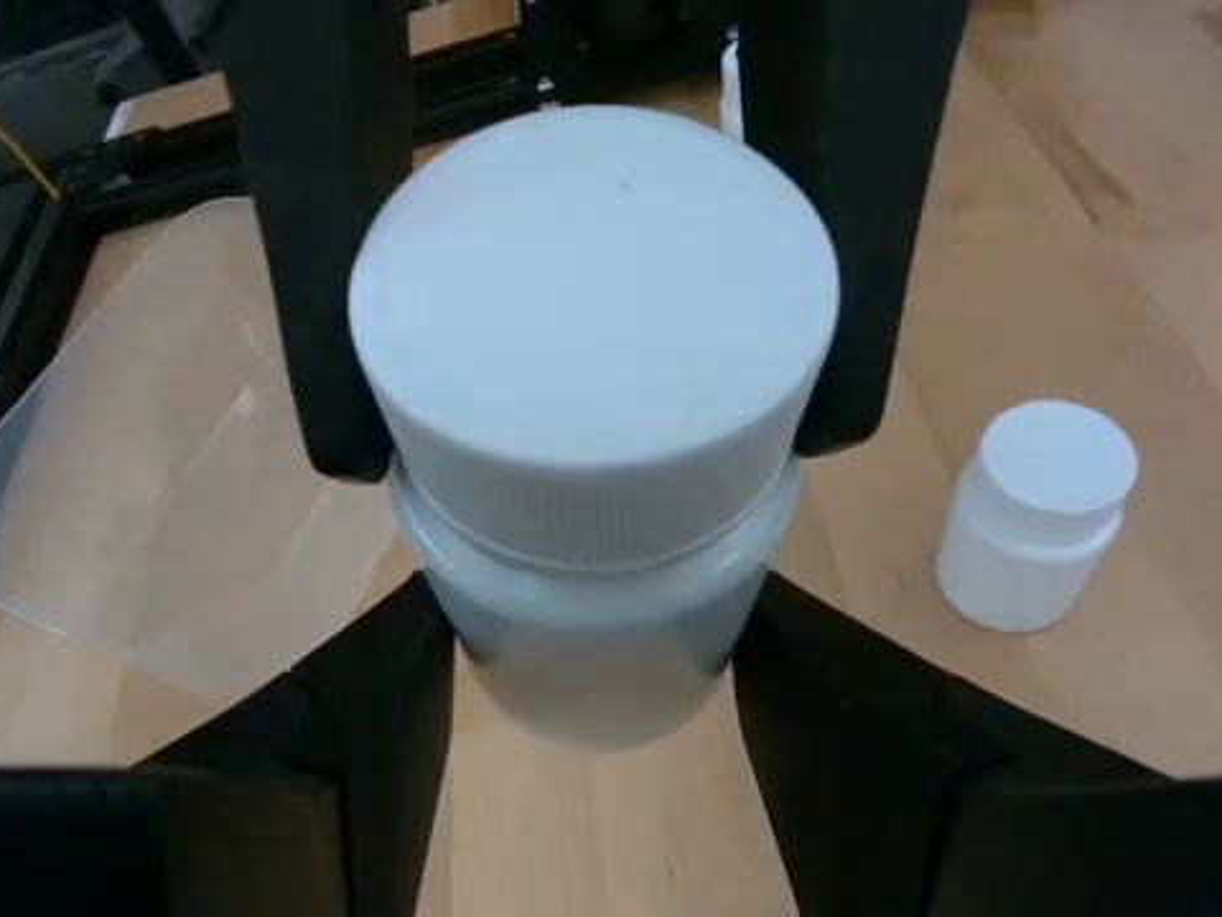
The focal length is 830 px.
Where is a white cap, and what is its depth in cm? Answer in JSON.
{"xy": [596, 278], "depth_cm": 6.3}
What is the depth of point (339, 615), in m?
0.322
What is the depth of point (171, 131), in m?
0.544
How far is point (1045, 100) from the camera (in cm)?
37.8
